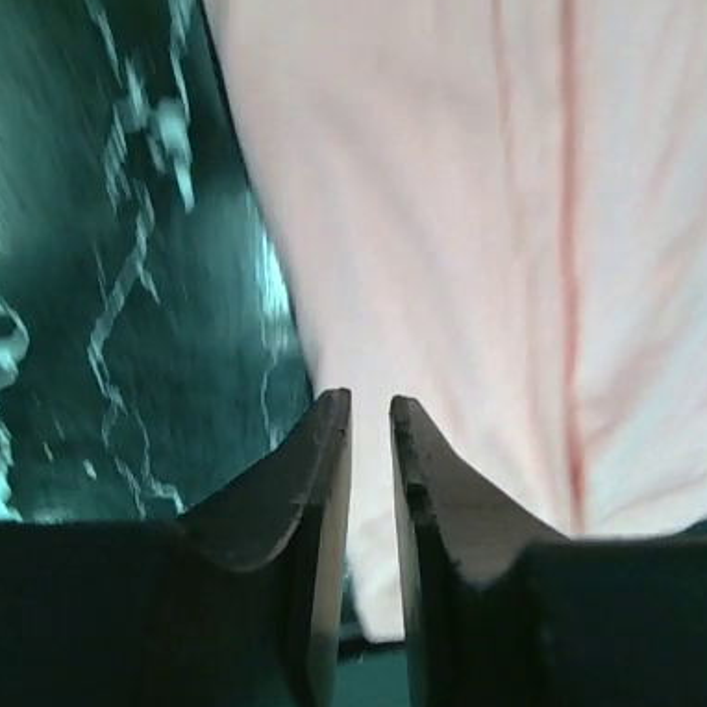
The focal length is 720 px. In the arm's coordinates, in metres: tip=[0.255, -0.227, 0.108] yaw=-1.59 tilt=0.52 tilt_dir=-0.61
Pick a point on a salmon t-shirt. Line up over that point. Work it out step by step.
Salmon t-shirt: at (552, 106)
Spot straight below the gripper: (285, 257)
Offset right in the image: about 0.085 m
Offset up in the image: about 0.045 m
Image right, in the arm's axes = (cos(yaw), sin(yaw)) = (cos(-1.59), sin(-1.59)) = (-0.019, -1.000)
Image up, in the arm's axes = (-sin(yaw), cos(yaw)) = (1.000, -0.019)
Move = offset right * image right + offset up * image up = 0.085 * (-0.019, -1.000) + 0.045 * (1.000, -0.019) = (0.043, -0.086) m
New position = tip + move = (0.255, -0.227) + (0.043, -0.086) = (0.298, -0.313) m
Distance to move = sqrt(0.043^2 + (-0.086)^2) = 0.096 m
Lined up before moving (within 0.02 m)? 0.096 >= 0.02, so no
